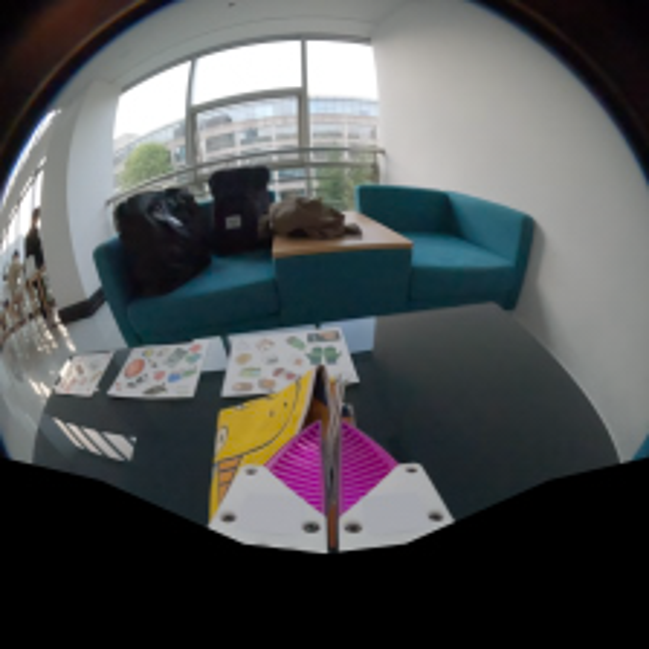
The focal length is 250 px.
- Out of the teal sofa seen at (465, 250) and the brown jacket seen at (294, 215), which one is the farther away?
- the teal sofa
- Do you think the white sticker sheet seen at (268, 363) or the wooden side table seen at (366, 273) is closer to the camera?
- the white sticker sheet
